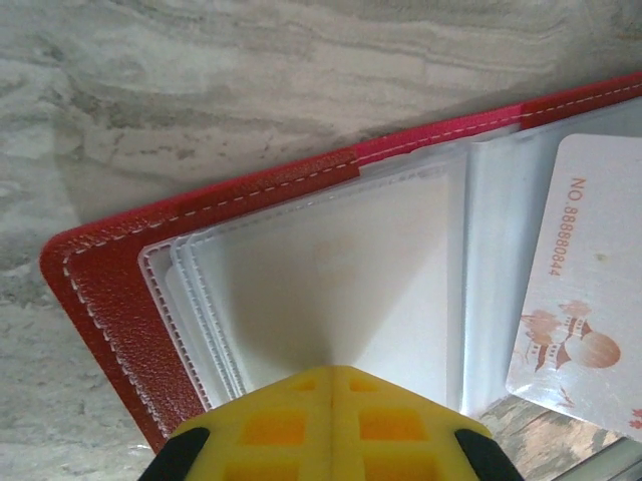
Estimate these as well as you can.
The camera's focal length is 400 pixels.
(1) From this vantage point, how far off is the open card holder at <100, 291>? I need it in centimetres.
Solution: 7 centimeters
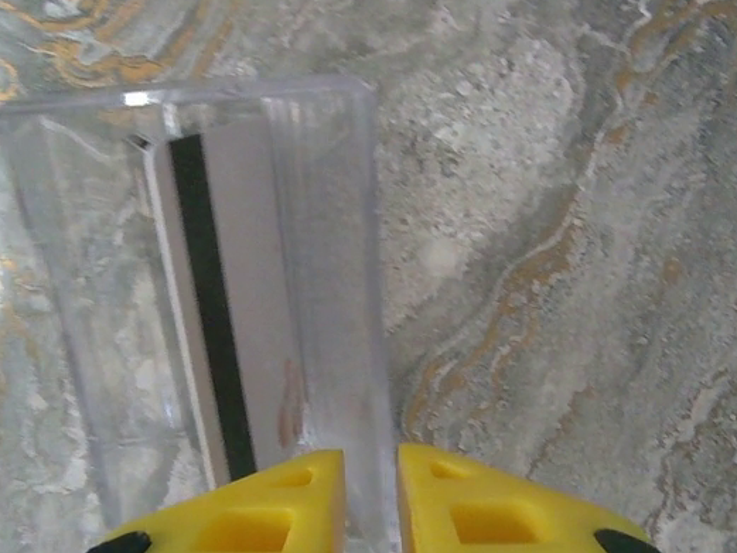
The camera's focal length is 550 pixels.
(2) From this vantage point, how far off is point <338, 47>? I need it in centimetres.
Solution: 14 centimeters
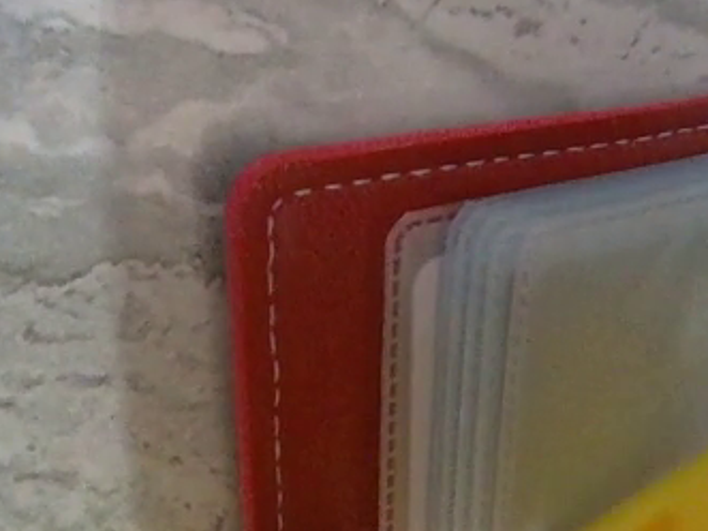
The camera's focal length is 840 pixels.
(3) From this vantage point, how far off is the card holder at <309, 322>? I need it in centimetres.
Solution: 8 centimeters
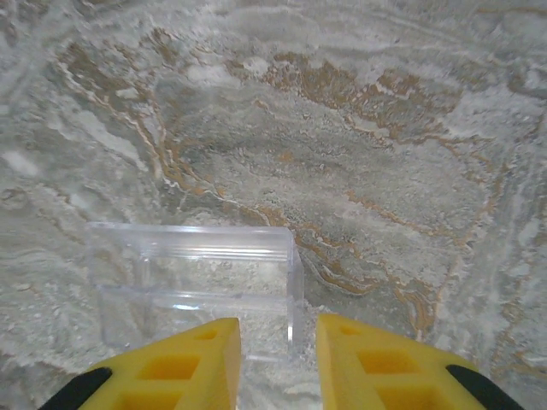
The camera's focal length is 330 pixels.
(4) From this vantage point, how far off is point <114, 98>? I need it in centimetres.
Solution: 24 centimeters
